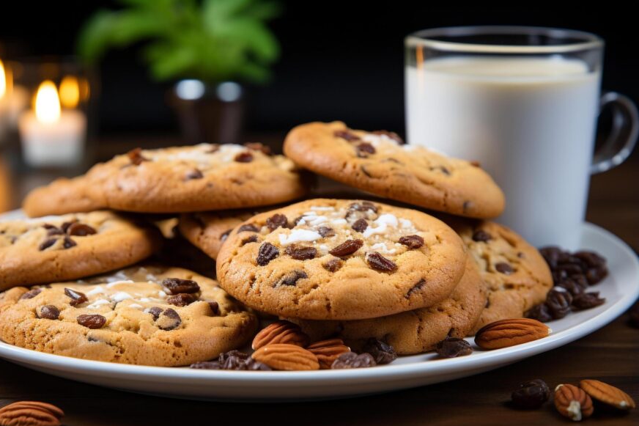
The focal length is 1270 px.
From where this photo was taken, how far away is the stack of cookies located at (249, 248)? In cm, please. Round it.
Maybe 40 centimeters.
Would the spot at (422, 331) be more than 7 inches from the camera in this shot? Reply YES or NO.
YES
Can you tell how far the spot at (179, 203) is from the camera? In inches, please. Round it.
Estimated at 17 inches.
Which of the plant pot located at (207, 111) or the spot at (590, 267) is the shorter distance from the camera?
It looks like the spot at (590, 267) is nearer.
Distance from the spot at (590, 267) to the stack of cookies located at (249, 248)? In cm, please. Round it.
The distance is about 14 centimeters.
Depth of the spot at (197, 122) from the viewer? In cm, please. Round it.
Roughly 72 centimeters from the viewpoint.
